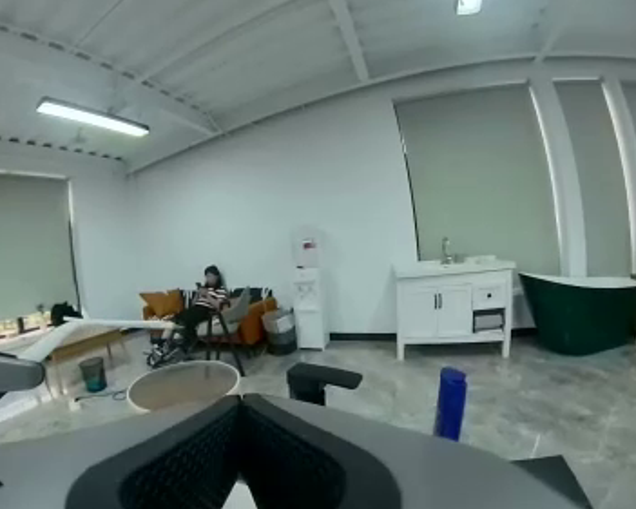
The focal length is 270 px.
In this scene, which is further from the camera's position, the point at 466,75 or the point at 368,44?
the point at 466,75

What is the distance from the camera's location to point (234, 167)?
321.9 cm

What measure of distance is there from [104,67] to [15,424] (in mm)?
2981

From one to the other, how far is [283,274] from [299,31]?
241.2 centimetres

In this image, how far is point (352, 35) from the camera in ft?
6.142

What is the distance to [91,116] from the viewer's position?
1.688 m

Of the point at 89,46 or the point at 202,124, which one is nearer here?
the point at 89,46

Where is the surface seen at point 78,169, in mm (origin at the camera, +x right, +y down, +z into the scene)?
(-3265, -1269, 2811)

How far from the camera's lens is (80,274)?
2.806 meters

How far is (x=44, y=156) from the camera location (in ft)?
7.555

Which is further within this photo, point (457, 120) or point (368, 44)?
point (457, 120)

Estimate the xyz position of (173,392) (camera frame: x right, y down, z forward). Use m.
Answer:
(-0.844, 0.852, 1.389)

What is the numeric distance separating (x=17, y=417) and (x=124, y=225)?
3.117m

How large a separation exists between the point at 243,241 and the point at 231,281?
0.544 m

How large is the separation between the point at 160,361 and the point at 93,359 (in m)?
0.637

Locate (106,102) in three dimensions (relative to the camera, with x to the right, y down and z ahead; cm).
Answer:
(-204.0, -160.6, 202.2)

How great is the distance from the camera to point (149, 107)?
2.160 metres

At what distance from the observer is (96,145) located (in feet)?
9.166

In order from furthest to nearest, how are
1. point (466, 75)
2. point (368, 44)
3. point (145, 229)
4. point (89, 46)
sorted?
point (145, 229), point (466, 75), point (368, 44), point (89, 46)

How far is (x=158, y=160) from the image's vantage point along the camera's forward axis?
11.042 ft

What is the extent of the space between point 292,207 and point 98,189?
290.9 centimetres

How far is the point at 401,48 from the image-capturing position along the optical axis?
2.361 metres

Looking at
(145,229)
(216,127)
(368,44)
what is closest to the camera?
(368,44)
